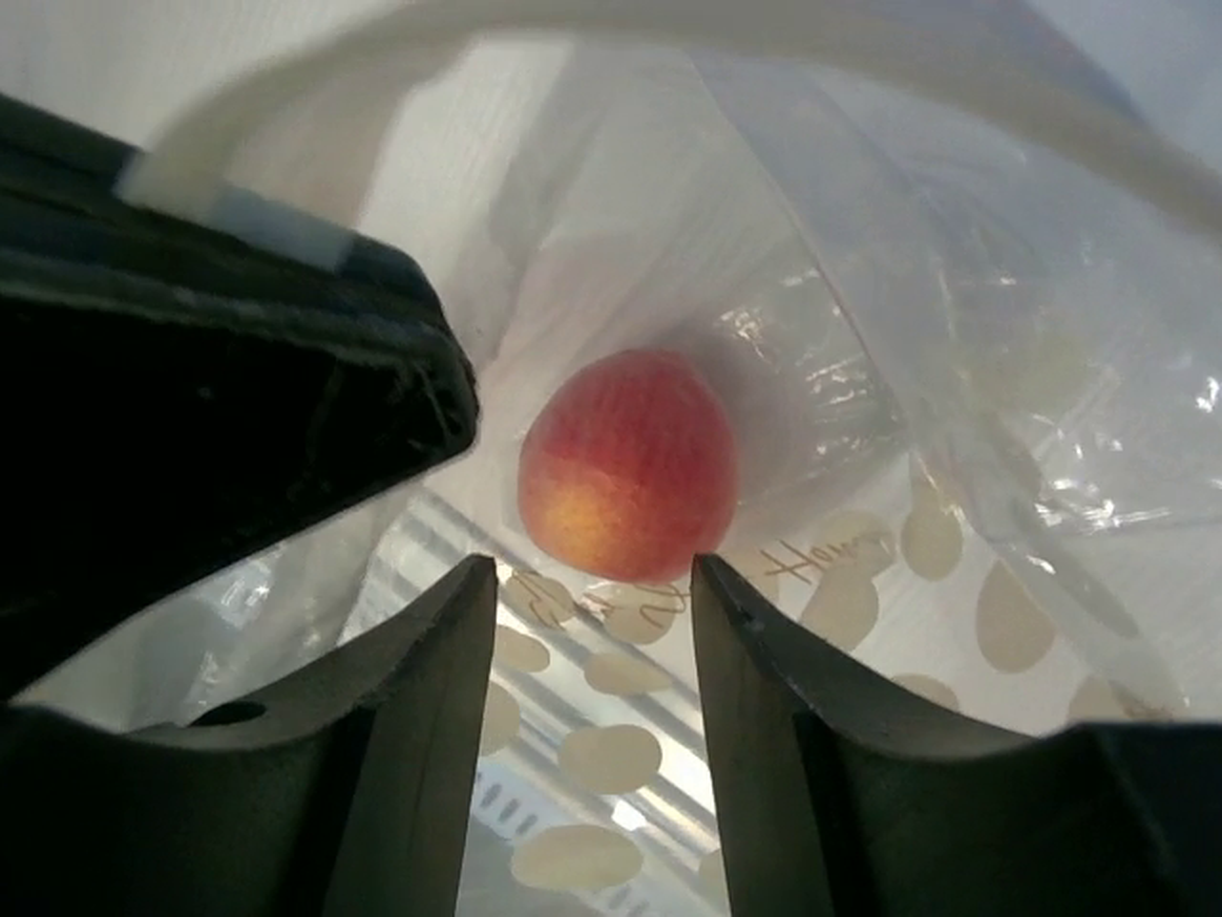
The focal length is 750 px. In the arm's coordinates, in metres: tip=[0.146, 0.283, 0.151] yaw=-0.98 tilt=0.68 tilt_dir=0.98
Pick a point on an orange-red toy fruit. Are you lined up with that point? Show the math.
Orange-red toy fruit: at (631, 457)
Going straight down, the gripper lands at: (666, 477)
Offset right in the picture: about -0.011 m
Offset up in the picture: about 0.006 m
Picture right, in the arm's axes = (cos(yaw), sin(yaw)) = (cos(-0.98), sin(-0.98)) = (0.557, -0.830)
Picture up, in the arm's axes = (-sin(yaw), cos(yaw)) = (0.830, 0.557)
Move = offset right * picture right + offset up * picture up = -0.011 * (0.557, -0.830) + 0.006 * (0.830, 0.557) = (-0.001, 0.012) m
Goal = tip + move = (0.146, 0.283) + (-0.001, 0.012) = (0.145, 0.295) m
Length of the move = sqrt((-0.001)^2 + 0.012^2) = 0.012 m
Lined up (within 0.02 m)? 0.012 < 0.02, so yes
